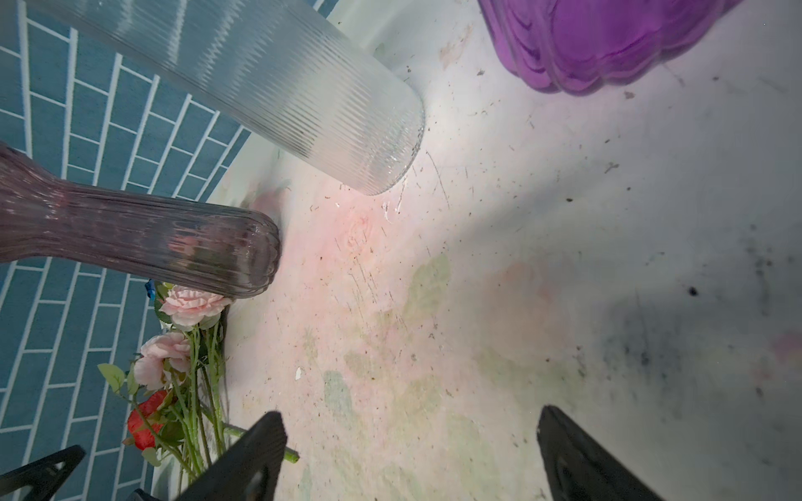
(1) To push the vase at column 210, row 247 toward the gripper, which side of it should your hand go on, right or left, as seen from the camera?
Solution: Left.
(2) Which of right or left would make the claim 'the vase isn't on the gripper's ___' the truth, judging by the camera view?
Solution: Right.
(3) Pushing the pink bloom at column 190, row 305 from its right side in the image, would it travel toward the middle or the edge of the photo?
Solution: The edge.
